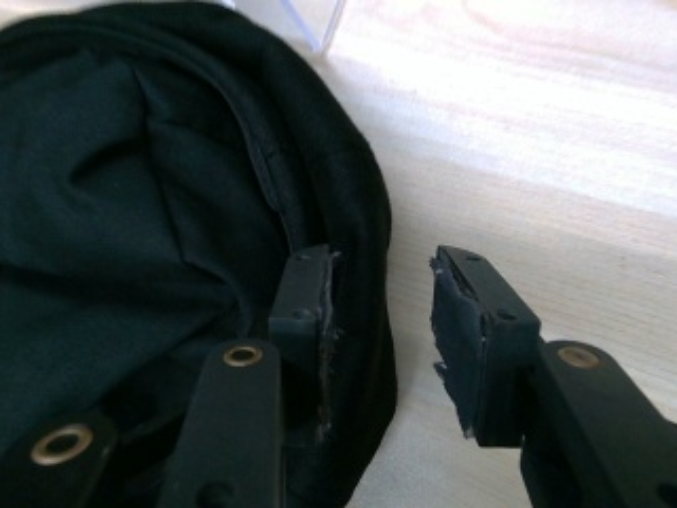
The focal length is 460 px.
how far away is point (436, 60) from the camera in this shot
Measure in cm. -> 16.9 centimetres
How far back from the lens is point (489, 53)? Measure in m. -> 0.163 metres
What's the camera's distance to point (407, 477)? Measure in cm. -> 15.8 centimetres
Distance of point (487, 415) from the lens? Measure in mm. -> 76 millimetres
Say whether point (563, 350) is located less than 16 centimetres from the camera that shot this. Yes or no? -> yes
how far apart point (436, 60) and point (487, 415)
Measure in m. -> 0.136 metres
